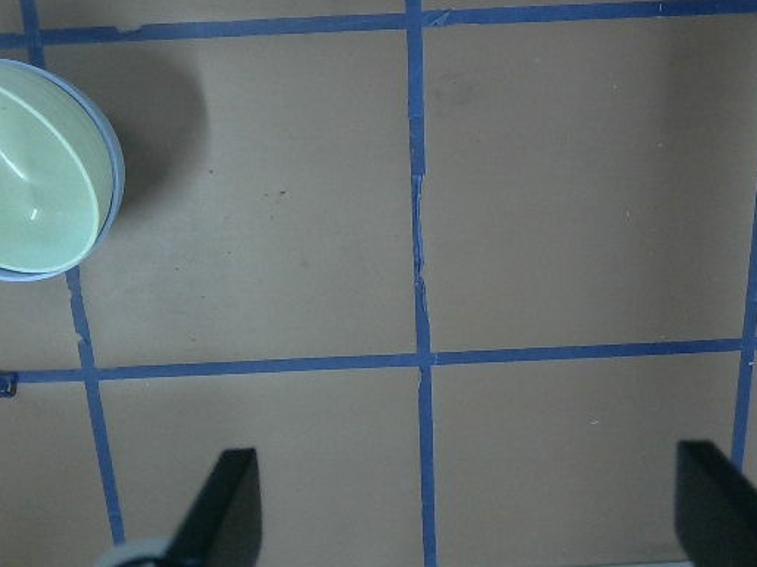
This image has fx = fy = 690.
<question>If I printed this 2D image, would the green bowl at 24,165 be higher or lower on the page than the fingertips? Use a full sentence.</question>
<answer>The green bowl at 24,165 is higher in the 2D image.</answer>
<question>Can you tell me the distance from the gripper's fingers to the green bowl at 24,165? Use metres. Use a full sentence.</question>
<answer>Distance from the claw tips to the green bowl at 24,165 is estimated at 0.386 metres.</answer>
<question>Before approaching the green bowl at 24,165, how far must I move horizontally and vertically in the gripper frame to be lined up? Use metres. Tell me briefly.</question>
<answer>Shift 0.259 metres to the left and 0.057 metres up.</answer>
